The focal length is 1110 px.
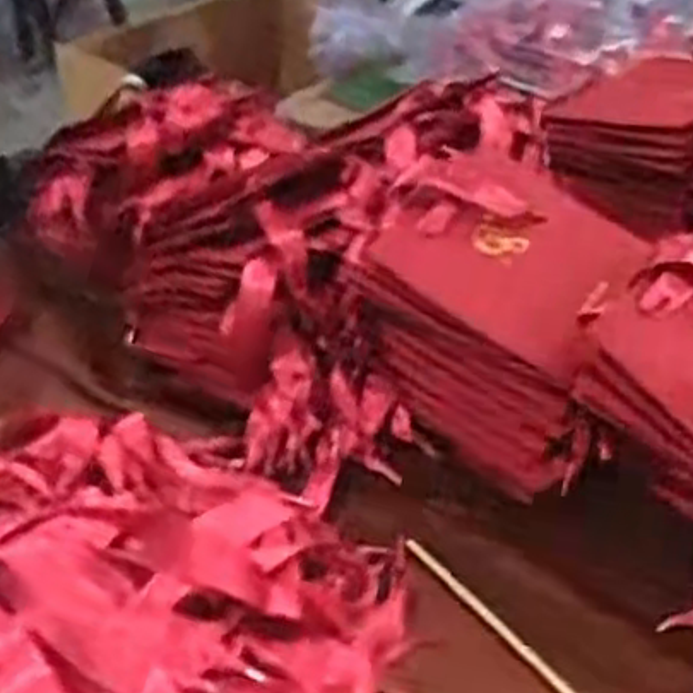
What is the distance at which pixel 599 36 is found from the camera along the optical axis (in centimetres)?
101.2

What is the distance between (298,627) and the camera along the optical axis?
1.697ft

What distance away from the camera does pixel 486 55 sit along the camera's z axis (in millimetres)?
1067

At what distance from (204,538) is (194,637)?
5.1 cm

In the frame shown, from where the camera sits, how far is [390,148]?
81.0 cm

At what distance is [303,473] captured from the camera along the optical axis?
2.235ft

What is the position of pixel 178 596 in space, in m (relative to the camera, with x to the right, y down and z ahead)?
(-0.073, 0.110, 0.495)

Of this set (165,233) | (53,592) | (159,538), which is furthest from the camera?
(165,233)

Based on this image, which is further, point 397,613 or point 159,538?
point 397,613

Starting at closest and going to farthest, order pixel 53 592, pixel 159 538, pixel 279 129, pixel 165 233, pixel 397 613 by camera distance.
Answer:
pixel 53 592 → pixel 159 538 → pixel 397 613 → pixel 165 233 → pixel 279 129

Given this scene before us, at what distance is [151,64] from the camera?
5.122ft

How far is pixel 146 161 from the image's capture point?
77.8 centimetres

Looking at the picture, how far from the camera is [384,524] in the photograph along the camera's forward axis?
649mm

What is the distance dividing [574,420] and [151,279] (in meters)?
0.31

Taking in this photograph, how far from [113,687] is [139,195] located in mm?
449

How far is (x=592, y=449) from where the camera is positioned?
60.7 centimetres

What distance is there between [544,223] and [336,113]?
48.6cm

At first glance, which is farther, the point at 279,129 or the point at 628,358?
the point at 279,129

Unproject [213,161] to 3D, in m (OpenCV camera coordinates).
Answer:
(-0.097, -0.135, 0.832)

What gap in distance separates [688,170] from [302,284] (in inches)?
11.50

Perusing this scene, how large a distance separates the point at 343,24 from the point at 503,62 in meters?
0.18

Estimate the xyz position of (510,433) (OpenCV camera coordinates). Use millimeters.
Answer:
(95, 50, 636)

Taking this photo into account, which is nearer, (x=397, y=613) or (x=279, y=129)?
(x=397, y=613)
